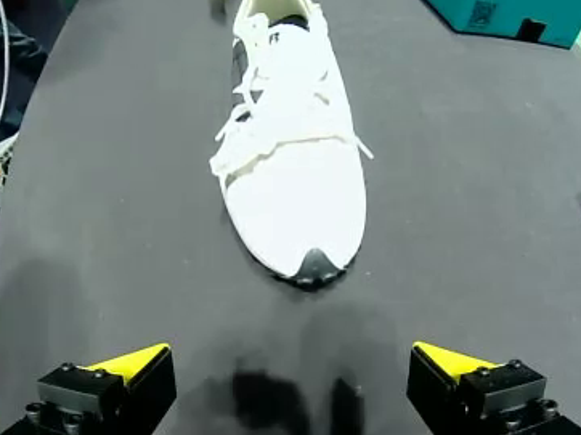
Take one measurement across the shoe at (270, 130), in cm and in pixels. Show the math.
Physical size: about 9.4 cm
Edge pixels: (221, 147), (347, 104)
Size in the image = sqrt((347 - 221)^2 + (147 - 104)^2) = 133 px
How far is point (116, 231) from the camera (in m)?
0.263
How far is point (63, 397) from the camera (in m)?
0.063
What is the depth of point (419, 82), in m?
0.340
